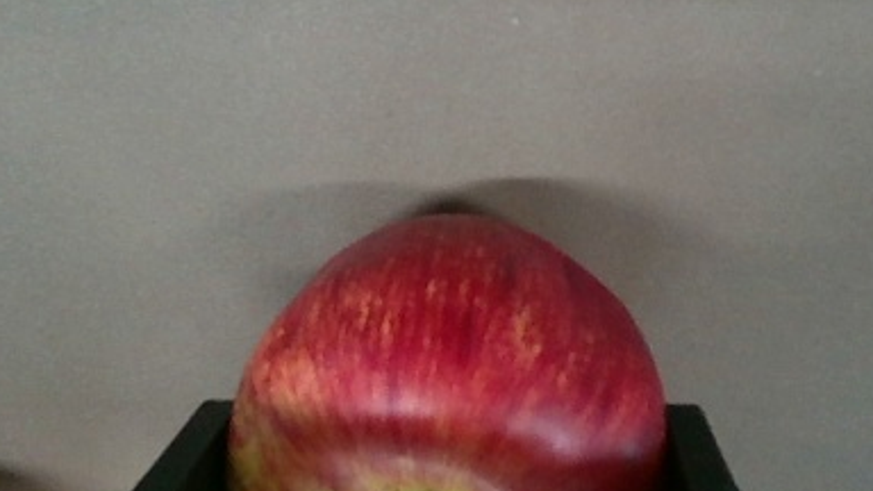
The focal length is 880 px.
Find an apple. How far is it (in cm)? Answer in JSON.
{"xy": [449, 419], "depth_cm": 12.3}
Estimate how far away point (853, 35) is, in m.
0.164
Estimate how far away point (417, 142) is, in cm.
17.7
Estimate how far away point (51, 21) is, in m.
0.175
